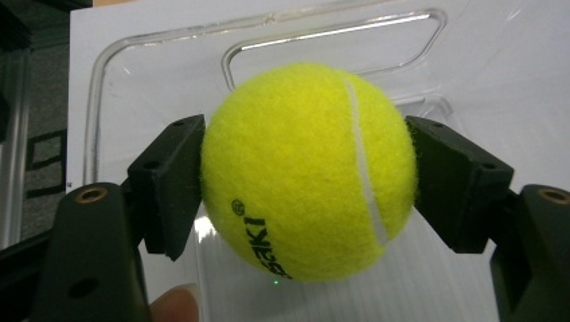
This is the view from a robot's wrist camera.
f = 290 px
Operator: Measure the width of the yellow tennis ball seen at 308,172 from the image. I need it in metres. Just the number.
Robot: 0.065
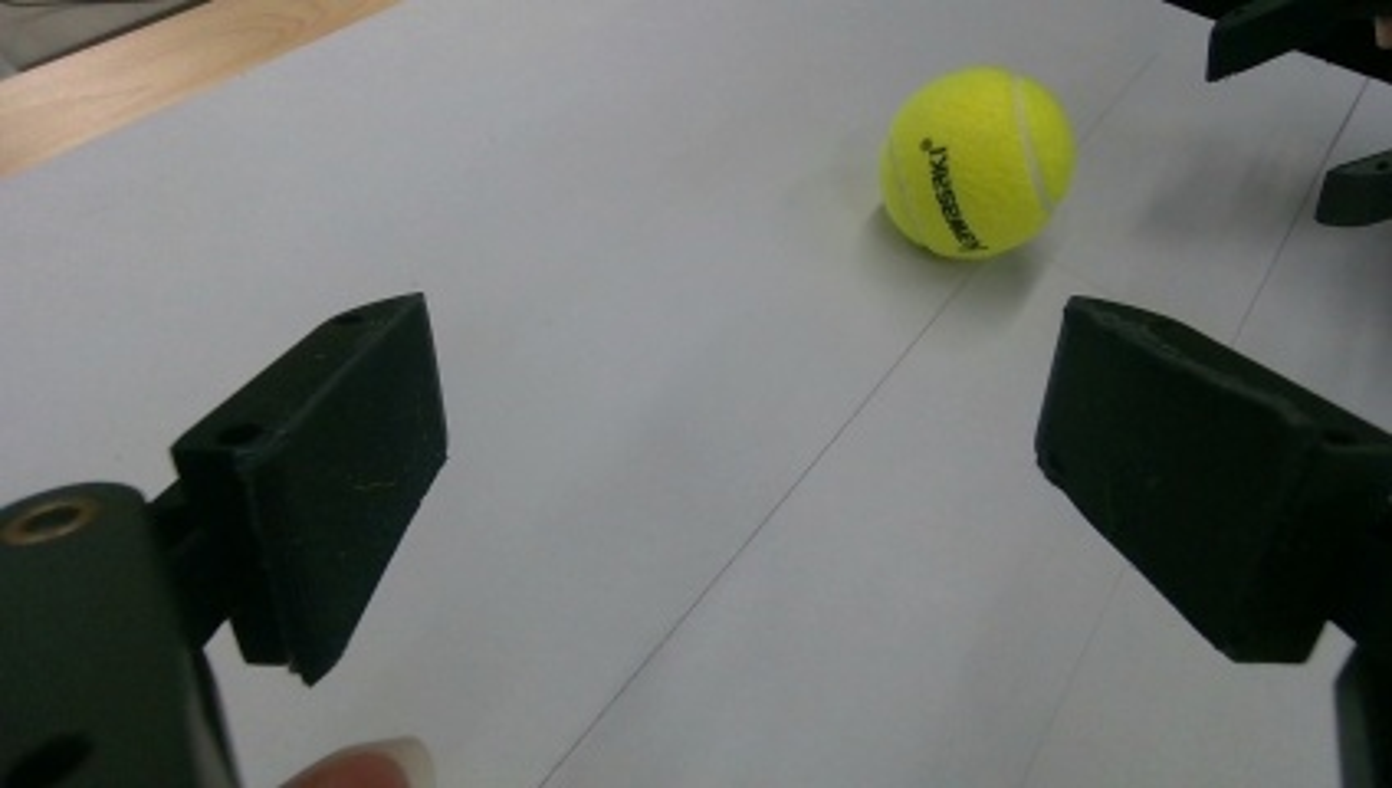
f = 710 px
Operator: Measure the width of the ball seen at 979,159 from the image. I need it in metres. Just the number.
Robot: 0.064
